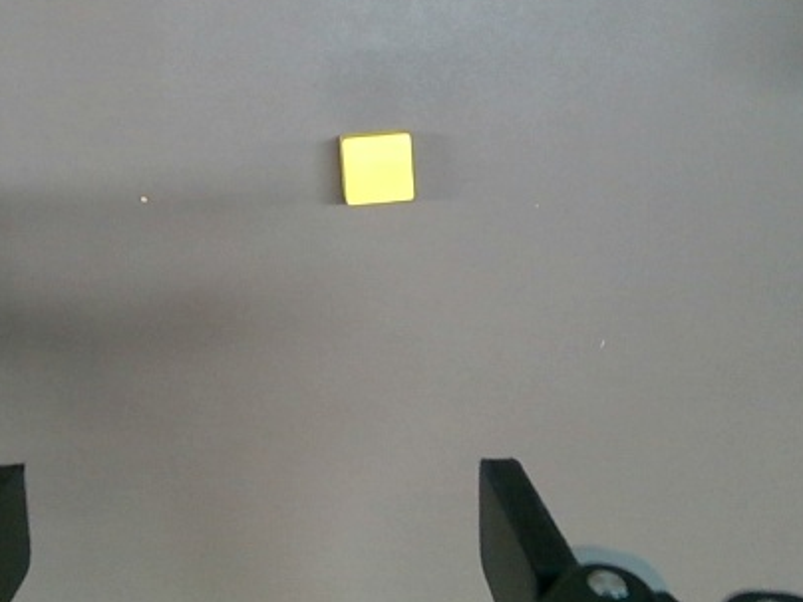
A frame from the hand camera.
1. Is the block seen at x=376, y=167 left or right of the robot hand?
right
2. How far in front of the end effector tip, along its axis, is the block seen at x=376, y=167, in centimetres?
40.6 cm
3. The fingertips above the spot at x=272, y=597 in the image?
yes
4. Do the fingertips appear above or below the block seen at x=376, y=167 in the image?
below
